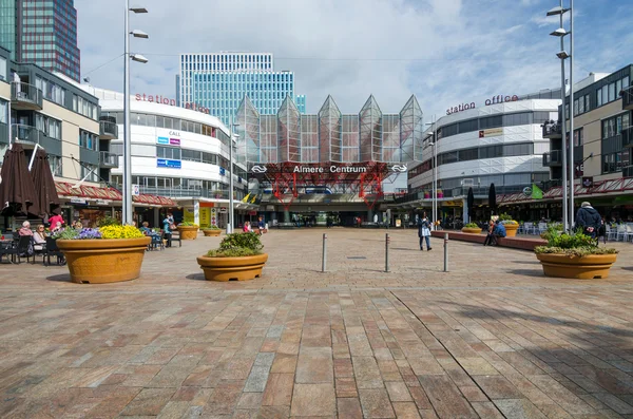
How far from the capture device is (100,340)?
15.1 feet

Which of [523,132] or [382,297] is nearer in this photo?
[382,297]

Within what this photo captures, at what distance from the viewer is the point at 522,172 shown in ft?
163

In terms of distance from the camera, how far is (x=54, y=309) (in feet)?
20.0

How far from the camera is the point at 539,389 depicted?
129 inches

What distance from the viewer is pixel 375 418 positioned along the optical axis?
2.87m

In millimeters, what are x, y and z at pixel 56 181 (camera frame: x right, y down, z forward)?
(-18515, -2028, 29406)

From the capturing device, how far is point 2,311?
5953 mm

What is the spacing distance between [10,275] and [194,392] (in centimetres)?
905

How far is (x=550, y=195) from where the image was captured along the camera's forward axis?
3550 cm

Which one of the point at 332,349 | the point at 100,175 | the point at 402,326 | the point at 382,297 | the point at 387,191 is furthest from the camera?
the point at 387,191

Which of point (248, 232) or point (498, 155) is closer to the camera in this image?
point (248, 232)

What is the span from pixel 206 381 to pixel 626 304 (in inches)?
247

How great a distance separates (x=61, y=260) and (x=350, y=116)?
54.3 metres

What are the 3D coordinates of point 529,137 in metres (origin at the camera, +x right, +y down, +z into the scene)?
(25.33, -8.55, 49.22)

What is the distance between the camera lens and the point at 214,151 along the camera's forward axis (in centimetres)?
5294

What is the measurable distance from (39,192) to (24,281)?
5.47 metres

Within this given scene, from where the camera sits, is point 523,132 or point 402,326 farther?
point 523,132

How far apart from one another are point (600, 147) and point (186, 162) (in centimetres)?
4178

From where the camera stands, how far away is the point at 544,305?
245 inches

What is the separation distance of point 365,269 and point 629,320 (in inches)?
249

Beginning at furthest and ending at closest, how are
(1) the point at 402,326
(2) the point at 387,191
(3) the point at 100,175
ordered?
1. (2) the point at 387,191
2. (3) the point at 100,175
3. (1) the point at 402,326

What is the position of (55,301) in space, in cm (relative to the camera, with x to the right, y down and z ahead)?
(-423, 149, 670)
